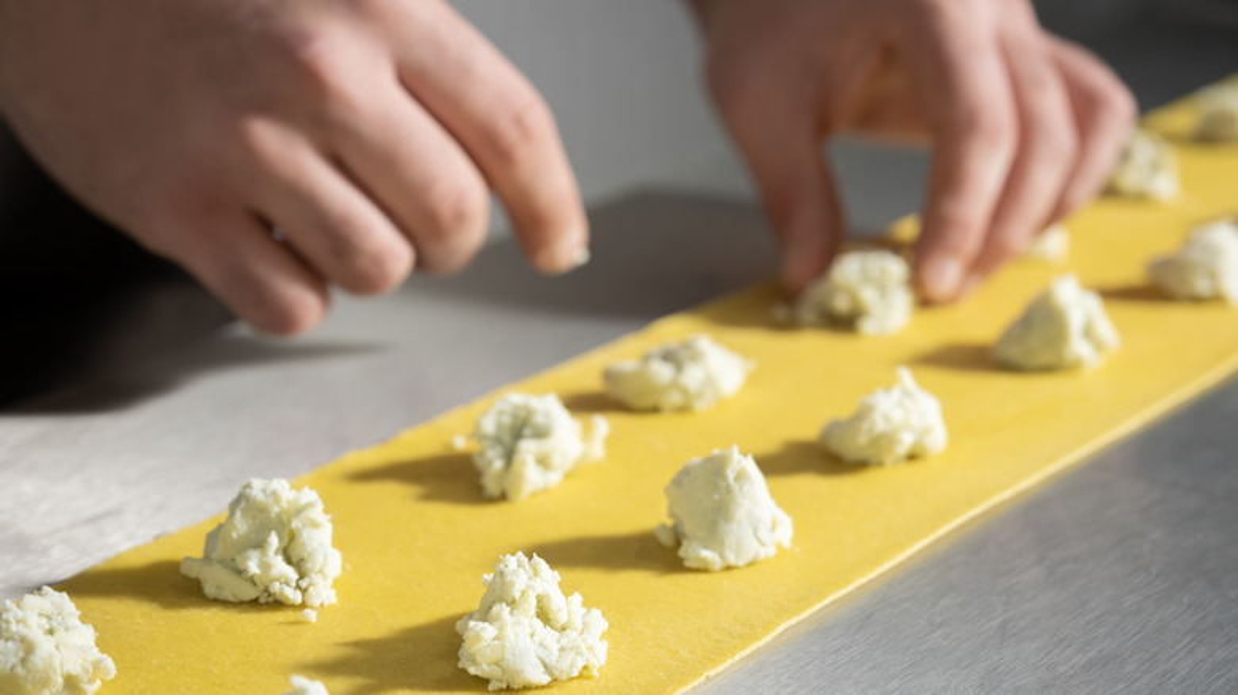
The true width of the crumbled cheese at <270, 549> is 28mm.
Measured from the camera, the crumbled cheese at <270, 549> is 390mm away.
